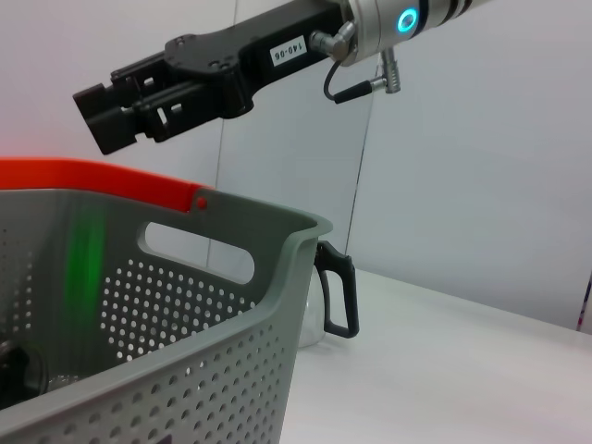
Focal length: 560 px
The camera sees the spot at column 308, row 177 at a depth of 86 centimetres.
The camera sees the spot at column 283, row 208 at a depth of 39 centimetres.
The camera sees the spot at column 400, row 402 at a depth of 54 centimetres.
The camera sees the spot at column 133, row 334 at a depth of 46 centimetres.
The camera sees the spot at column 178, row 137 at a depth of 59 centimetres.
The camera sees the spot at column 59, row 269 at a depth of 46 centimetres.
